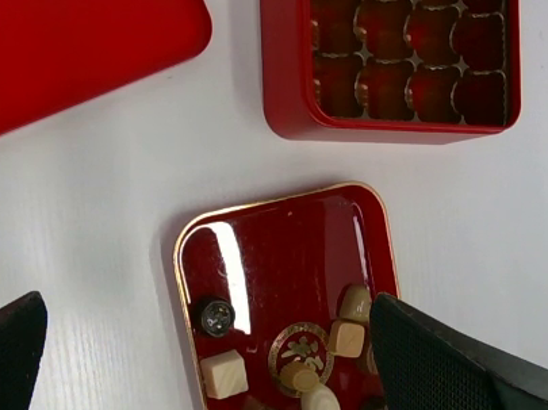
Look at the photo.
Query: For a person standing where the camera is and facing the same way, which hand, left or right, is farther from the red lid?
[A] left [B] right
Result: B
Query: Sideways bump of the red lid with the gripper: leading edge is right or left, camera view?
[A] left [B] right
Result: A
